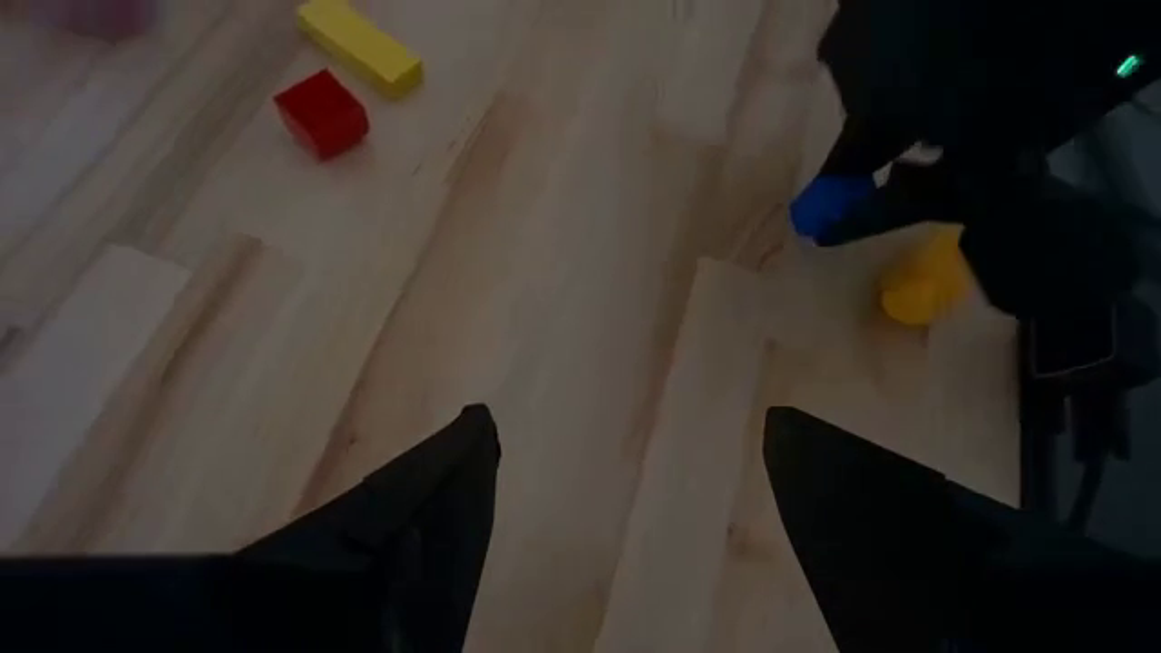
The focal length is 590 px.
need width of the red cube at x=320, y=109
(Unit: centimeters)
About 3.6 centimeters.
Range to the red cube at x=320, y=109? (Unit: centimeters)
About 29.3 centimeters.
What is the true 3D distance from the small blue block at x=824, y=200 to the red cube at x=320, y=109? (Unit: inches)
About 10.3 inches.
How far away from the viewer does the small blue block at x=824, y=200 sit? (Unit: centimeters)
About 30.5 centimeters.
